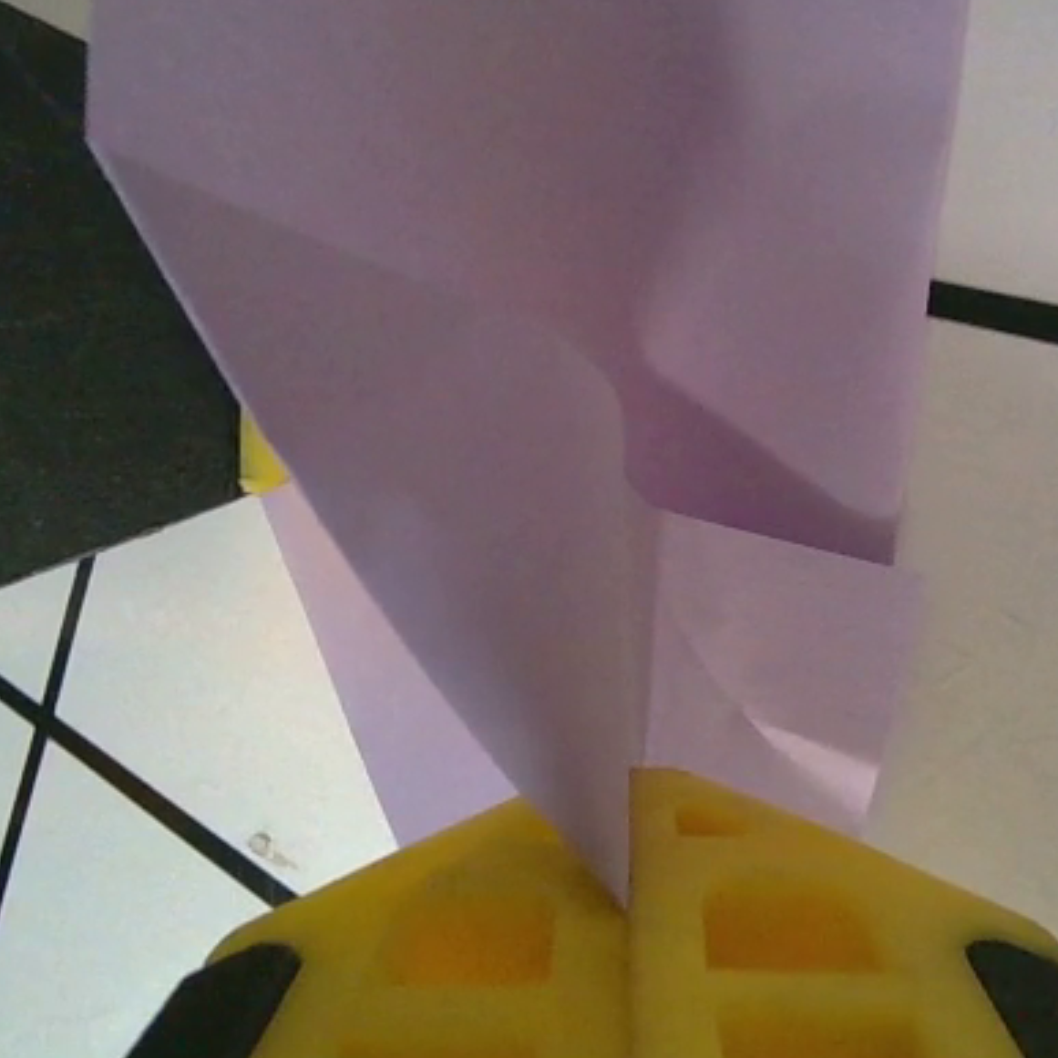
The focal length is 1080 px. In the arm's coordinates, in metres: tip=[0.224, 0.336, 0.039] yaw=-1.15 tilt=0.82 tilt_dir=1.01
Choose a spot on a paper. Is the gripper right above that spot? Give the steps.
Paper: at (621, 419)
Going straight down, the gripper lands at: (764, 787)
Error right in the image ≈ -0.017 m
Error up in the image ≈ 0.044 m
Image right, in the arm's axes = (cos(yaw), sin(yaw)) = (cos(-1.15), sin(-1.15)) = (0.408, -0.913)
Image up, in the arm's axes = (-sin(yaw), cos(yaw)) = (0.913, 0.408)
Move = error right × image right + error up × image up = -0.017 × (0.408, -0.913) + 0.044 × (0.913, 0.408) = (0.033, 0.033) m
Target = tip + move = (0.224, 0.336) + (0.033, 0.033) = (0.257, 0.369) m
Distance to move = √(0.033² + 0.033²) = 0.047 m
Lined up (within 0.02 m)? 0.047 ≥ 0.02, so no
